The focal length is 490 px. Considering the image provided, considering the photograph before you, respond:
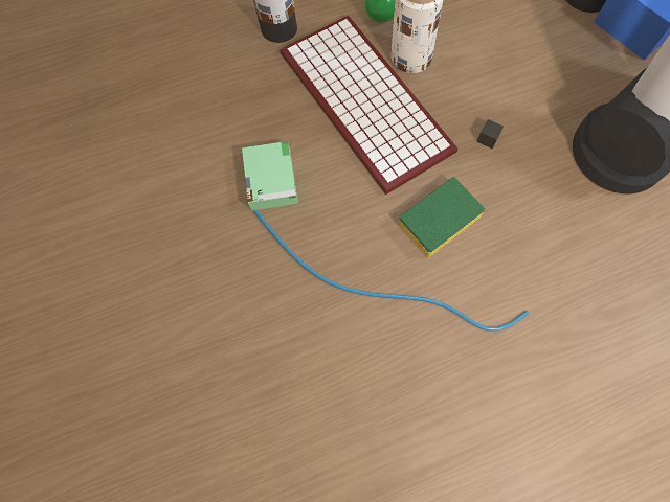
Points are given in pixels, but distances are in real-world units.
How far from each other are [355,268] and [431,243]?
0.110 metres

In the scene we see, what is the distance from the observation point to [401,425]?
607 mm

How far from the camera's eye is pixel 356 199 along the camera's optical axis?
0.713 meters

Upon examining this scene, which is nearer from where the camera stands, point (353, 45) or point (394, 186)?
point (394, 186)

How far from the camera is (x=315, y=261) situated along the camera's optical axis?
0.684 m

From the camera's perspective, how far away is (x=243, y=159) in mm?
711

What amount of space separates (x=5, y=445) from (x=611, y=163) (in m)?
0.862

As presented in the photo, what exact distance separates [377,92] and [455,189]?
205 mm

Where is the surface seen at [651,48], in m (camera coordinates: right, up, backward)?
(0.504, 0.323, -0.746)

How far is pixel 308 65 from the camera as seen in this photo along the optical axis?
775mm

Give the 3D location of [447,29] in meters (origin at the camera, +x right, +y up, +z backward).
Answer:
(0.188, 0.369, -0.808)

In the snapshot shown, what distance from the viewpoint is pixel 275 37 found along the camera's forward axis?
31.56 inches

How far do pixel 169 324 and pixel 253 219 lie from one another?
0.594ft

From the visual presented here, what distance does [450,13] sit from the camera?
0.819m

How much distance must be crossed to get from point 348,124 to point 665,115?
0.418 m

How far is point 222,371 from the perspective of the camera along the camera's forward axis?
642 millimetres

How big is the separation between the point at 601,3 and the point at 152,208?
2.596 feet

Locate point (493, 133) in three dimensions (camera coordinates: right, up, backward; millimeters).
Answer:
(234, 173, -708)

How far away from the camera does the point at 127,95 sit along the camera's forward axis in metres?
0.791
